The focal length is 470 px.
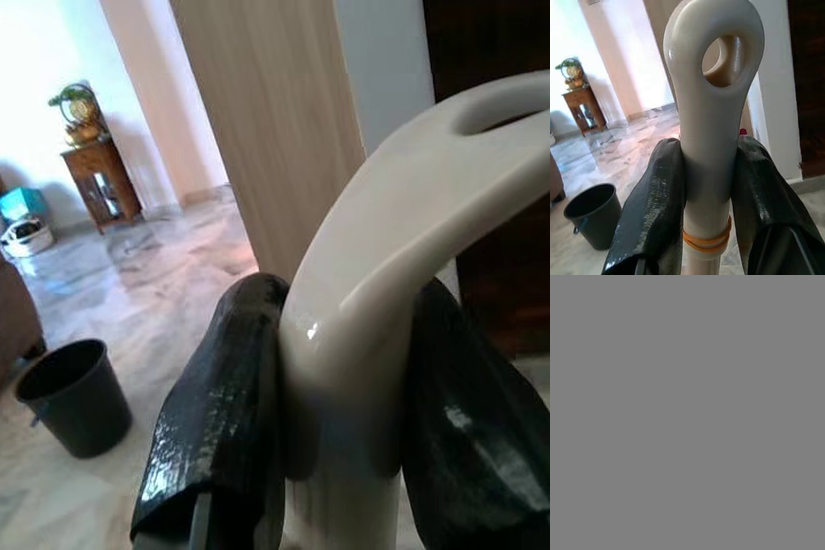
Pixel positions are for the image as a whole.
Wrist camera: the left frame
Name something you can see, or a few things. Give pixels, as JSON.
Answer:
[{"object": "curved cream grip", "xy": [432, 218]}]

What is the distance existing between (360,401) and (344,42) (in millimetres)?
858

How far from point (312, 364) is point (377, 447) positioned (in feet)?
0.063

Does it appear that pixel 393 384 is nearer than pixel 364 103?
Yes

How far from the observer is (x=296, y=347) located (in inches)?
2.52

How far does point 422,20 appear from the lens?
0.781 m

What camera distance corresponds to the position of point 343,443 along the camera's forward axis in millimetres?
68

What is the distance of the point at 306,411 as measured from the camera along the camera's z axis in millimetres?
66

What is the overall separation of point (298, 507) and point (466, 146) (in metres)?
0.063

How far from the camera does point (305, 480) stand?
7.5cm

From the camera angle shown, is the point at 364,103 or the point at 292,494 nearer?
the point at 292,494

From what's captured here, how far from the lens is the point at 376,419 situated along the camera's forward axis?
67mm

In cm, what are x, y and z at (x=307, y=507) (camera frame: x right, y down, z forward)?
(0.6, 3.9, 7.9)

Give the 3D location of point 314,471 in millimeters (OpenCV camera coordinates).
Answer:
(6, 31, 73)

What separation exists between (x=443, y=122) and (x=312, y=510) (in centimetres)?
6.6

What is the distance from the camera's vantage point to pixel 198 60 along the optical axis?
1.087m

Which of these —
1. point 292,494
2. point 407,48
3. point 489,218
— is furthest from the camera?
point 407,48

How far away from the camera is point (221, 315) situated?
0.244 ft
